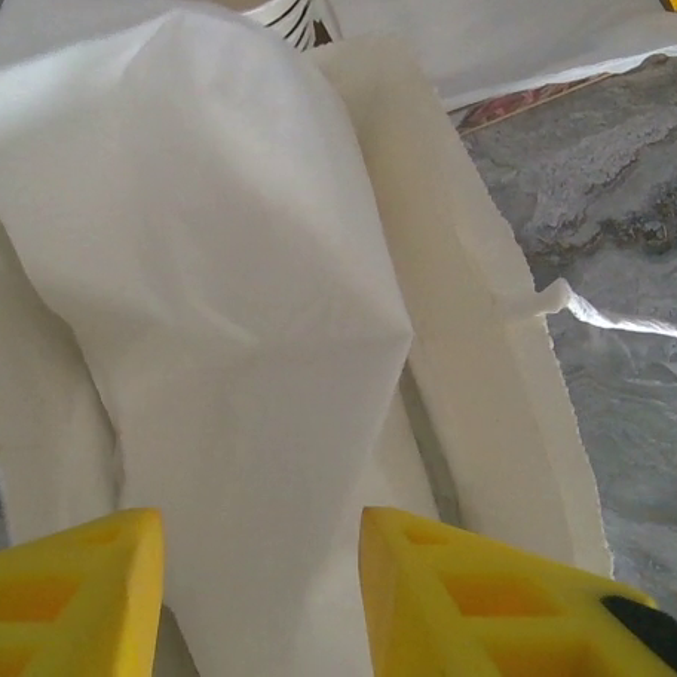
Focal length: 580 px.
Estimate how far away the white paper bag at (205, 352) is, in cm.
13.9
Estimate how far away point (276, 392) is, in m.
0.135
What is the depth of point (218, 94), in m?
0.130
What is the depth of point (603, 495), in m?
0.379
